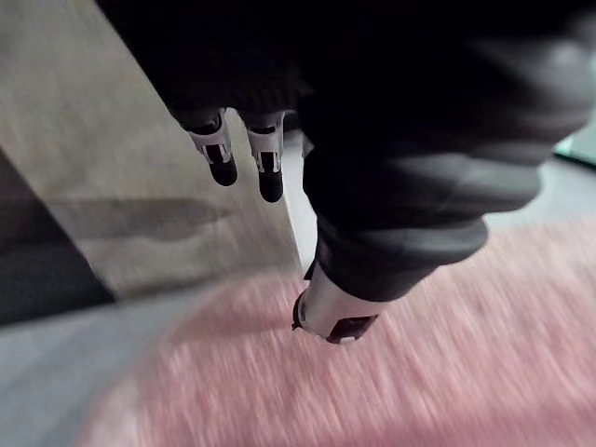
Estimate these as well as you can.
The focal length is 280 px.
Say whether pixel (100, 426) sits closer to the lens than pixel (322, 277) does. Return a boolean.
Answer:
false
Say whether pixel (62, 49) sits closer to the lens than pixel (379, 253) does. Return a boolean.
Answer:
false
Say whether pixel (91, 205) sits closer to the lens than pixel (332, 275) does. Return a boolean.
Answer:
false
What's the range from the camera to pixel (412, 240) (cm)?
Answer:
6.4
